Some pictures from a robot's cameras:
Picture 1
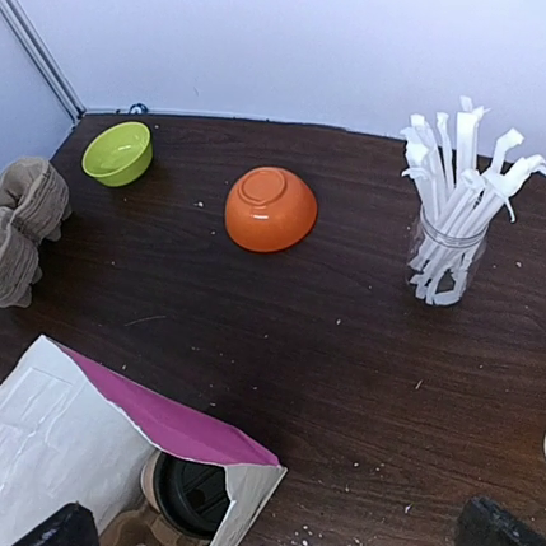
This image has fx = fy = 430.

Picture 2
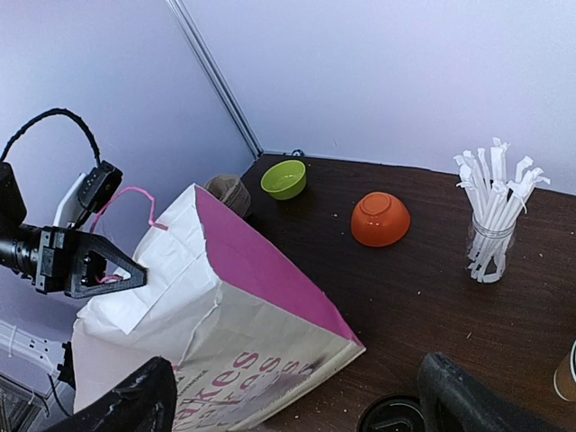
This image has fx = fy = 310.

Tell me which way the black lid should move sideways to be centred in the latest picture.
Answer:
left
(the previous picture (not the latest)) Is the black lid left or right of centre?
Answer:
left
